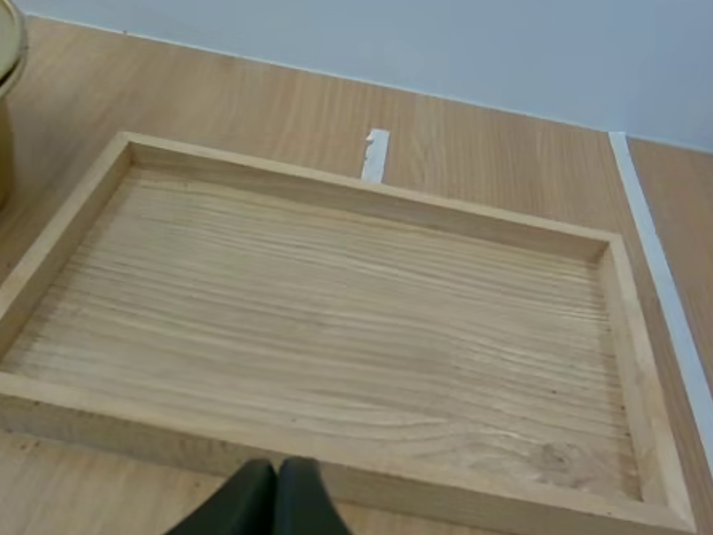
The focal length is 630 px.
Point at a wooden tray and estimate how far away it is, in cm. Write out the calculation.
Location: (215, 310)
Endpoints: (14, 271), (664, 403)
Span in pixels = √((664 − 14)² + (403 − 271)²) = 663 px
True span ≈ 26.2 cm
Distance = focal length × true span ÷ span in pixels = 630 × 26.2 ÷ 663 = 24.9 cm
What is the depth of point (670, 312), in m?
0.318
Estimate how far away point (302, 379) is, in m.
0.248
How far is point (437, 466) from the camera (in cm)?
21.3
